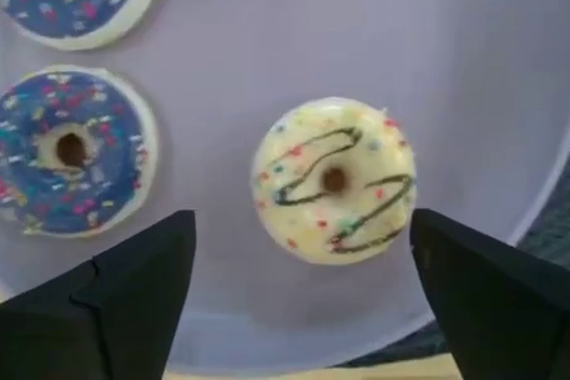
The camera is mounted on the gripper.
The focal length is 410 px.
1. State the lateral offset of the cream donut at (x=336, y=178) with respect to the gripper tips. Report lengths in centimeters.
Right 0.8 cm
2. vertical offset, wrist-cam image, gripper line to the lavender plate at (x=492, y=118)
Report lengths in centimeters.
Up 2.6 cm
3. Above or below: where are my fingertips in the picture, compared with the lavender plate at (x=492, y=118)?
Below
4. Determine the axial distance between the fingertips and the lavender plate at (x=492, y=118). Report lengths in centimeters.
2.2 cm
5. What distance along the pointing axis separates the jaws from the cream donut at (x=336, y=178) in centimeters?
0.8 cm
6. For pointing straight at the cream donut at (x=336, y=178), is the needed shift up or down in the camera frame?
Up
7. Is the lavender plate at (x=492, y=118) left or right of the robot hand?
Right
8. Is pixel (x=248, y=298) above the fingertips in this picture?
No
